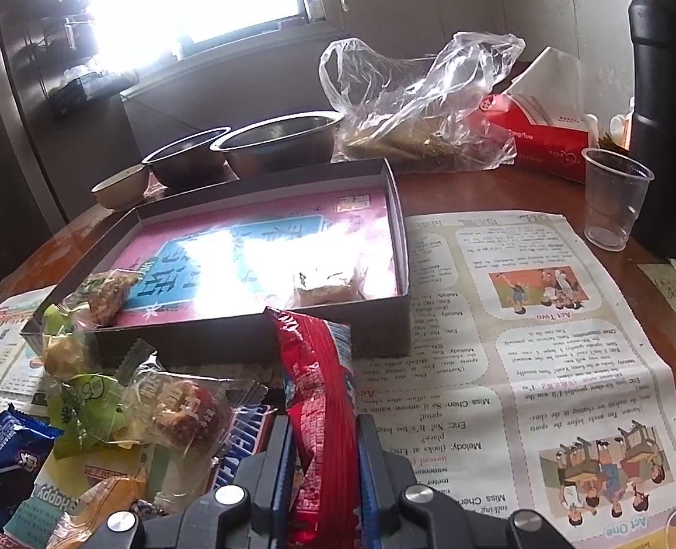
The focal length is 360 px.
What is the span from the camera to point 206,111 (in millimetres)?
1244

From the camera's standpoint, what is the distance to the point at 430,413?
152 mm

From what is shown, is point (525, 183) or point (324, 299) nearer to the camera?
point (324, 299)

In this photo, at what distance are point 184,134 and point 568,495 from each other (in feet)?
5.009

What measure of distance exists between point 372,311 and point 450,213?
18.6 cm

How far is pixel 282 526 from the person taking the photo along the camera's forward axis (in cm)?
6.6

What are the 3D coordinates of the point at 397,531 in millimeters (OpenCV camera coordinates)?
(13, 53, 60)

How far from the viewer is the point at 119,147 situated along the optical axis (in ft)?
3.737

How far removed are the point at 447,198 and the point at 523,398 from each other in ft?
0.783

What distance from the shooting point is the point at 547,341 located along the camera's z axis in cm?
17.6

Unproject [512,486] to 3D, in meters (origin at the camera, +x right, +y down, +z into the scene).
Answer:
(0.074, 0.084, 0.116)

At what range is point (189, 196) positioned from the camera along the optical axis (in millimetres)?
379

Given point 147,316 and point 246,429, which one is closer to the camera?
point 246,429

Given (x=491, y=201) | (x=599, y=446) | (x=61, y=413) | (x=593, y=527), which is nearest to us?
(x=593, y=527)

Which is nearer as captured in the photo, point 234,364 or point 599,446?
point 599,446

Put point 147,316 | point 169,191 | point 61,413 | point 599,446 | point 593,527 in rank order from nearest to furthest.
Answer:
point 593,527, point 599,446, point 61,413, point 147,316, point 169,191

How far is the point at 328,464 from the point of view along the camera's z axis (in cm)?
8.5

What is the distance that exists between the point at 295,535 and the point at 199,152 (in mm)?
560

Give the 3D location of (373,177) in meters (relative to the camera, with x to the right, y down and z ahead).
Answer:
(0.036, -0.099, 0.355)

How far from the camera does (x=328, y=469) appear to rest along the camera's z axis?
0.274ft

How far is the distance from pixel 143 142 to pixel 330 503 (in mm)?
1568

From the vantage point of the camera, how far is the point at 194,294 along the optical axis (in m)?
0.251

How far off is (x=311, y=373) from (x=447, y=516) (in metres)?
0.063
